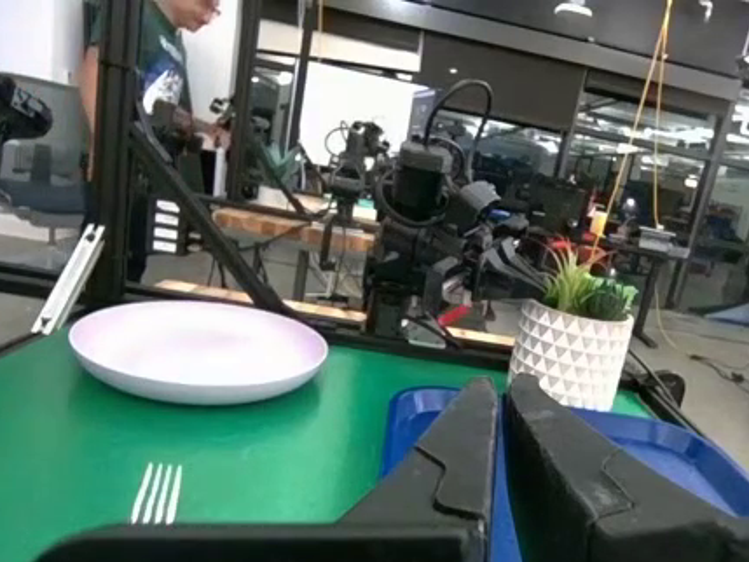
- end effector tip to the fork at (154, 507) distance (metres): 0.346
